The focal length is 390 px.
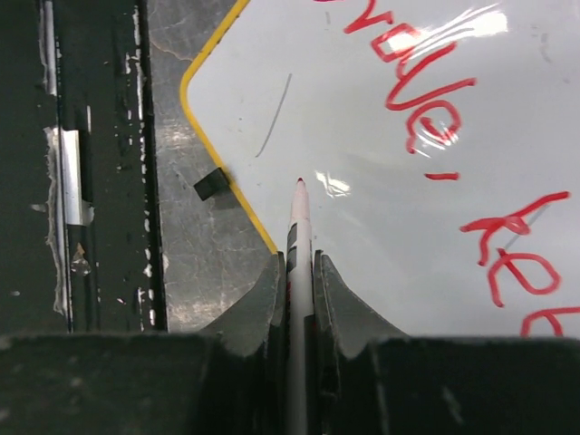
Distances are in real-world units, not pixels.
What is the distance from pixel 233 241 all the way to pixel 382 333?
0.219m

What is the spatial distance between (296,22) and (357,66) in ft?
0.134

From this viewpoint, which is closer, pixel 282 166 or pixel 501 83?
pixel 501 83

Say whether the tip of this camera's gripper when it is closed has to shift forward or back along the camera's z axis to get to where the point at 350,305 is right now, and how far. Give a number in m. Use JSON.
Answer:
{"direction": "back", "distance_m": 0.055}

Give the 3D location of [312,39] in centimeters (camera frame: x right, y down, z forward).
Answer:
(1.1, -9.0, 19.8)

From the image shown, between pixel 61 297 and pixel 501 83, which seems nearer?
pixel 501 83

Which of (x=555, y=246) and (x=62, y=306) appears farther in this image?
(x=62, y=306)

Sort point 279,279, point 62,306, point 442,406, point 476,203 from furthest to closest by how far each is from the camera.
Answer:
point 62,306, point 476,203, point 279,279, point 442,406

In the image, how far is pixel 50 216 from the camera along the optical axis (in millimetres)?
288

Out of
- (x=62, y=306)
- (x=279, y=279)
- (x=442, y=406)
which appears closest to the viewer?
(x=442, y=406)

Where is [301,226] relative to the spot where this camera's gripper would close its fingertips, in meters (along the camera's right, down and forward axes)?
(0.000, -0.014, 0.010)

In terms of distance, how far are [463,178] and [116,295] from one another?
9.66 inches

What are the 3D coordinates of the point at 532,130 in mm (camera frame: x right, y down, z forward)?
(99, -35, 155)

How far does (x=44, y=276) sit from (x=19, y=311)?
3.0cm

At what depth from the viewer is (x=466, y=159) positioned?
0.173m

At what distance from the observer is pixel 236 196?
0.289m

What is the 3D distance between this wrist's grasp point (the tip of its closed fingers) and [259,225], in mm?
117

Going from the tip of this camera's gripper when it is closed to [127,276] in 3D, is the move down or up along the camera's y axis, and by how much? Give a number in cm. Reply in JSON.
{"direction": "down", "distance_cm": 2.6}

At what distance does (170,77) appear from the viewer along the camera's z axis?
0.294 metres

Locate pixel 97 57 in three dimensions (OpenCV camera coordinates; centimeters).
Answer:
(-14.2, -11.8, 29.4)

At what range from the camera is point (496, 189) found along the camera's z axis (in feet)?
0.558

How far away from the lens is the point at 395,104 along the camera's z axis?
18.4cm

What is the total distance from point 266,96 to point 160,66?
116 mm

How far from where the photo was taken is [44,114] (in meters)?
0.290

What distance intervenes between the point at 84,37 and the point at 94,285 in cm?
18.2

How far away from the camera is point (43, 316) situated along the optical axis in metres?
0.286

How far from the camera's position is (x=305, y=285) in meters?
0.122
